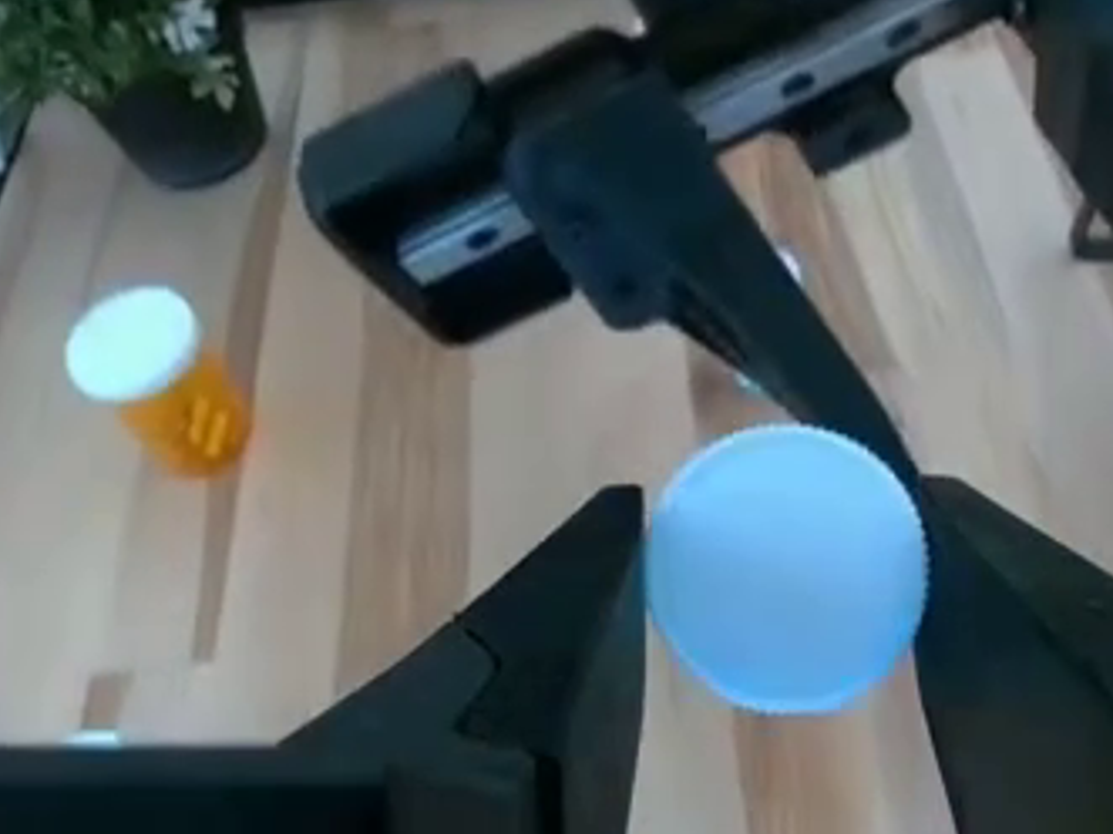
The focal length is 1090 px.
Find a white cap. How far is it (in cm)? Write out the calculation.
Location: (781, 539)
Edge pixels: (786, 425), (786, 711)
Span in the image = 711 - 425 = 286 px
Real span: about 2.5 cm
Depth = focal length * real span / span in the image = 1090 * 2.5 / 286 = 9.5 cm
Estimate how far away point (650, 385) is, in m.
0.433
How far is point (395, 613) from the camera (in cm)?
38.2
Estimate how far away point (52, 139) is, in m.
0.545
